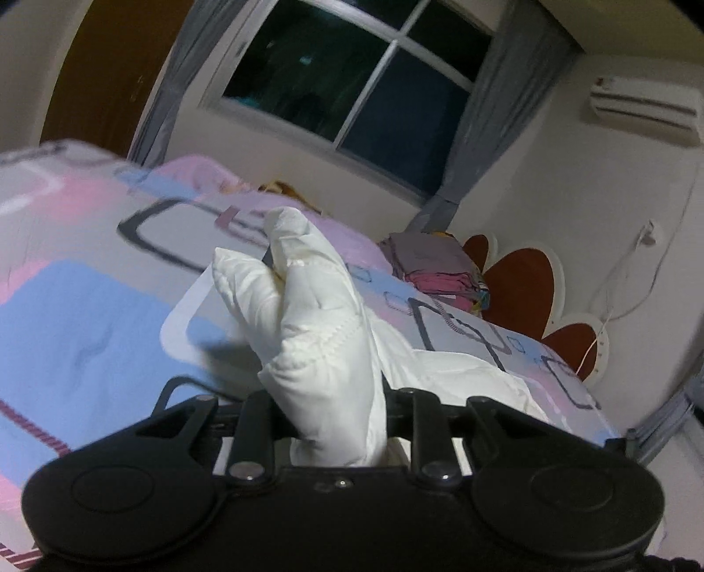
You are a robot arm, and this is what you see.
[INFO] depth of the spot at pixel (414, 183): 6.6 feet
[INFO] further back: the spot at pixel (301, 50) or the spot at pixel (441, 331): the spot at pixel (301, 50)
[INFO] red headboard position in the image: (519, 286)
